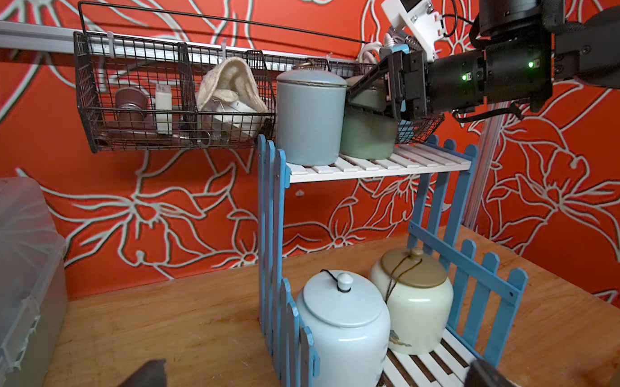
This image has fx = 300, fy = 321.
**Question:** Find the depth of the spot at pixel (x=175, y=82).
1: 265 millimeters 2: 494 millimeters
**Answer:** 2

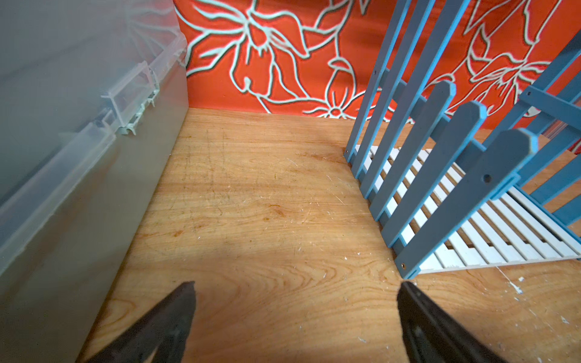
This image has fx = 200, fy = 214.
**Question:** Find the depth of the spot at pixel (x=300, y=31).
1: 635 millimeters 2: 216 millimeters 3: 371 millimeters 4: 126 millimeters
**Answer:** 3

